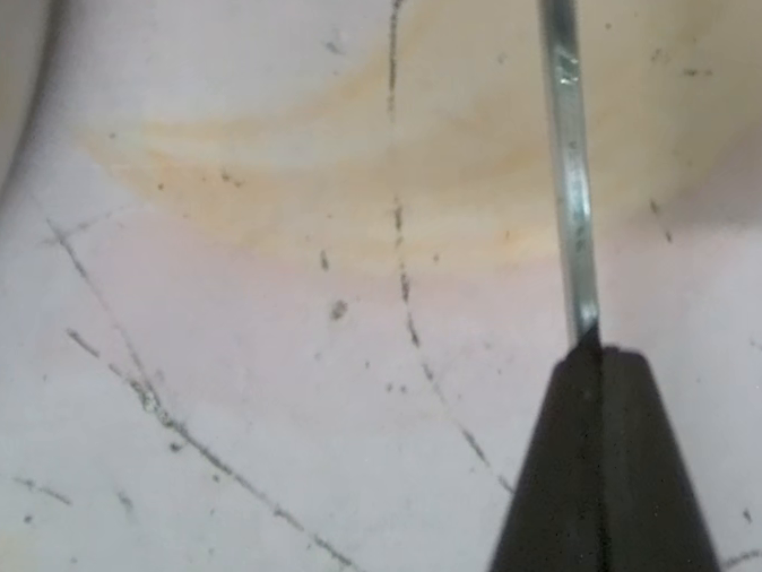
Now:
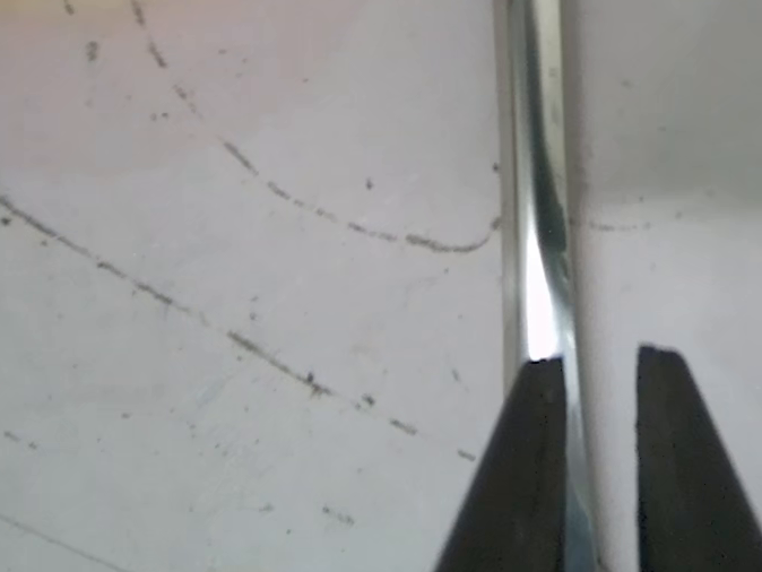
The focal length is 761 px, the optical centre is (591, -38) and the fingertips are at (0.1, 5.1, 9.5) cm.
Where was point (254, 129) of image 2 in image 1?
[500, 425]
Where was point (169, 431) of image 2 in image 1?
out of view
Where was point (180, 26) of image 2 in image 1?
[448, 311]
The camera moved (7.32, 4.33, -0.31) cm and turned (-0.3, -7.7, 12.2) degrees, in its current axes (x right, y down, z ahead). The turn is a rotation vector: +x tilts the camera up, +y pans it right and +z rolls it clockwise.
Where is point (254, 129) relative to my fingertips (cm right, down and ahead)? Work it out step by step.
Match in image 1: (500, 425)
Lens distortion: small
Corrected for the turn = (500, 425) rotated by (0.3, 7.7, -12.2) degrees = (701, 418)
Parallax in x = 701 - 254 = 447 px
Pixels from centre = 701 - 591 = 110 px
Depth = (focal length · move right - pixels from centre · move ahead) / parallax = (761 · 7.32 - 110 · (-0.31)) / 447 = (5570.52 - (-34.1)) / 447 = 5604.62 / 447 = 12.5 cm
Right of the camera = (x - centre x) · depth / focal length = (254 - 591) · 12.5 / 761 = -5.5 cm
Down from the camera = (y - centre y) · depth / focal length = (129 - (-38)) · 12.5 / 761 = 2.7 cm
From the fingertips = (right, down, depth) - fingertips = (-5.5, 2.7, 12.5) - (0.1, 5.1, 9.5) = (-5.6, -2.4, 3.0) cm
Between the fingers? no
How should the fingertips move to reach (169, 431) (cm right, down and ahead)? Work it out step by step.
Match in image 1: out of view, so can't triangulate
Depth by eye ≈ 14.3 cm
Right of the camera ≈ -8.0 cm
Down from the camera ≈ 8.3 cm
From the fingertips = (right, down, depth) - fingertips = (-8.0, 8.3, 14.3) - (0.1, 5.1, 9.5) = (-8.1, 3.2, 4.8) cm
Between the fingers? no
